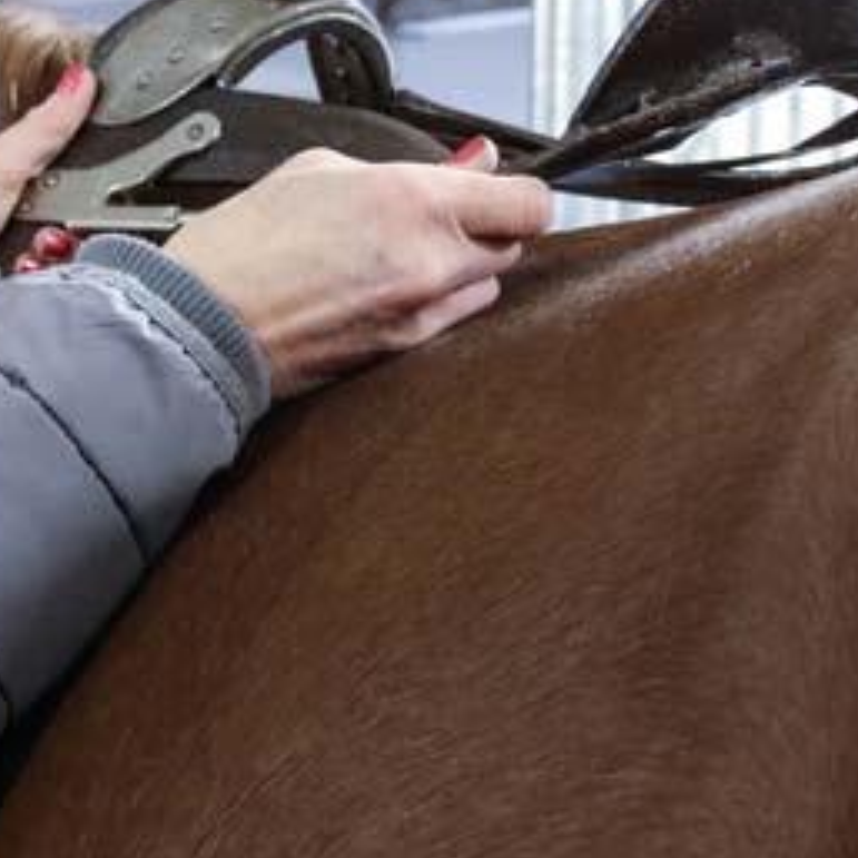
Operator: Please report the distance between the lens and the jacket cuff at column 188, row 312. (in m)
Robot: 1.24
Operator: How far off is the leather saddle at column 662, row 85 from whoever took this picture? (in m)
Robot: 1.32
